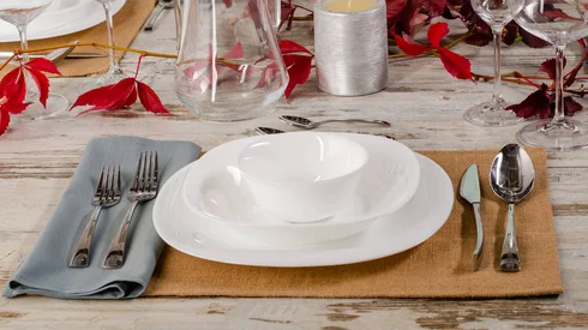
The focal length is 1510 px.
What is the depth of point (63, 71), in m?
1.80
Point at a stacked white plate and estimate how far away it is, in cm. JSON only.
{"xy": [334, 240], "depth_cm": 133.3}
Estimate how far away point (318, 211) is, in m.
1.34
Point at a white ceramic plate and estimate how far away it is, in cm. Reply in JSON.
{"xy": [324, 253], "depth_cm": 131.4}
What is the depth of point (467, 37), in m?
1.84
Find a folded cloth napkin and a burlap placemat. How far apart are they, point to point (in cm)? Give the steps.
Folded cloth napkin: at (73, 216), depth ≈ 141.7 cm
Burlap placemat: at (406, 268), depth ≈ 132.3 cm
Difference across the image ≈ 31.1 cm
Depth difference = 141.7 - 132.3 = 9.4 cm
Distance = √(difference across the image² + depth difference²) = √(31.1² + 9.4²) = 32.5 cm
